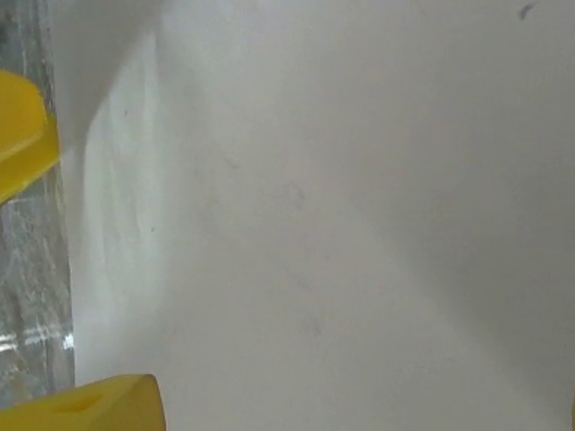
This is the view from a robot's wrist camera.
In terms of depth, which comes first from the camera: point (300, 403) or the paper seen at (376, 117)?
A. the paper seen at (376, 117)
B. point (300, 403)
A
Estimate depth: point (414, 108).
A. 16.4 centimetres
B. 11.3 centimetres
B
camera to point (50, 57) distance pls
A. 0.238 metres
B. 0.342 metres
A
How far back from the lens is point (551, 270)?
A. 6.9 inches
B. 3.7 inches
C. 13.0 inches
B
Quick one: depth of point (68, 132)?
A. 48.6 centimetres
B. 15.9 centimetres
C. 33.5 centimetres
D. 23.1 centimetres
D
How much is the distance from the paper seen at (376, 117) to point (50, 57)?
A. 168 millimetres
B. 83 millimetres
A
